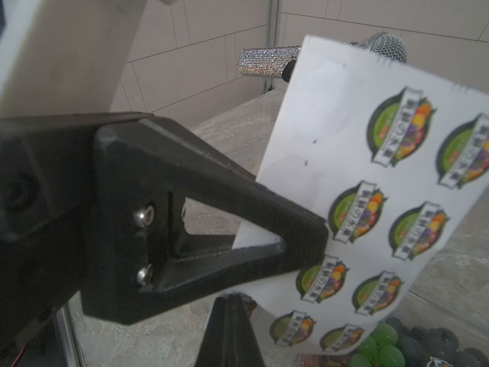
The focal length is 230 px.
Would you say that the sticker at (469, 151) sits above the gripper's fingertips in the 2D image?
Yes.
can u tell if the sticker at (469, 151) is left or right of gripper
For alignment with the sticker at (469, 151), the direction of travel is right.
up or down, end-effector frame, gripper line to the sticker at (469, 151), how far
In the wrist camera image, the vertical offset of the sticker at (469, 151) from the gripper's pointing line is 6.2cm up.
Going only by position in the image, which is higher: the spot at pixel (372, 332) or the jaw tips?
The jaw tips are higher in the image.
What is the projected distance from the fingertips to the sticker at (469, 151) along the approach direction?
The fingertips would draw level with the sticker at (469, 151) after a forward move of 0.6cm.
